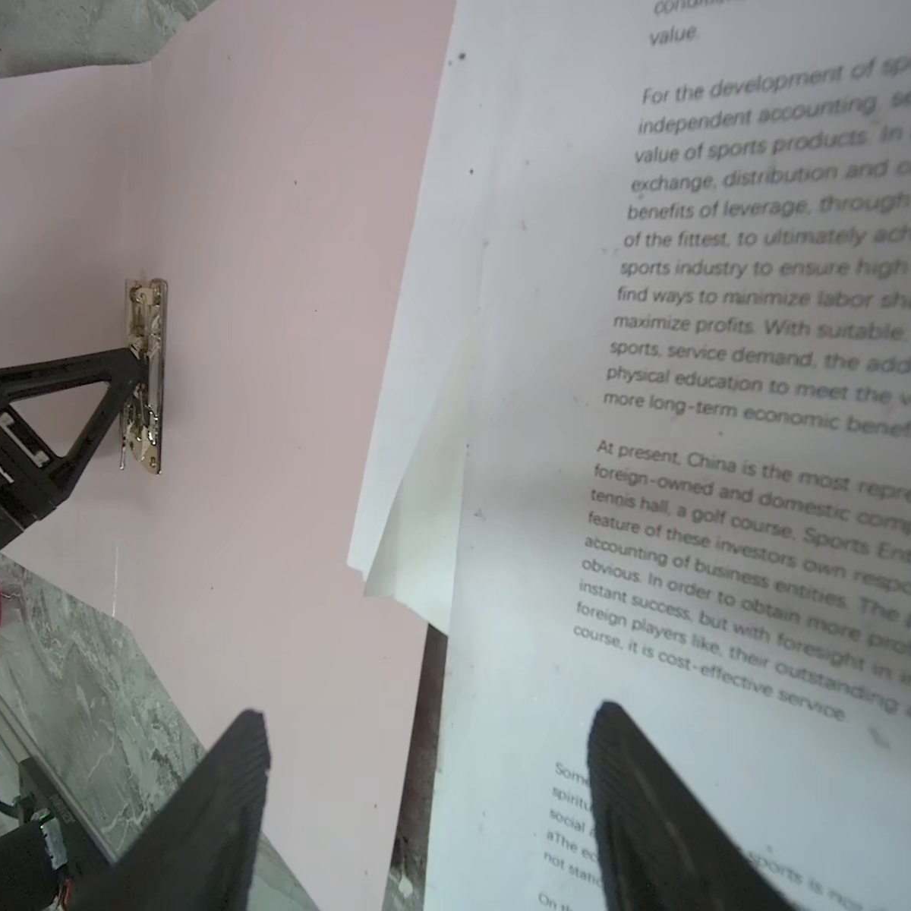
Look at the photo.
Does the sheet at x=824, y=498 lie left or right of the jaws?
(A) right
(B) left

A

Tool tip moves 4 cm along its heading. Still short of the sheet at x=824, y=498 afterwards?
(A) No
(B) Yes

A

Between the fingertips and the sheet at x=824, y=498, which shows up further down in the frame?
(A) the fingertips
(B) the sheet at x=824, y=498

A

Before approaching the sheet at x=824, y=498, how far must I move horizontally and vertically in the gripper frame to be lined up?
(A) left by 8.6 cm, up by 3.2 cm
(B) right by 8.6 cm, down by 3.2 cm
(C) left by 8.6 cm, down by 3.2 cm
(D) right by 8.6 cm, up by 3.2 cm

D

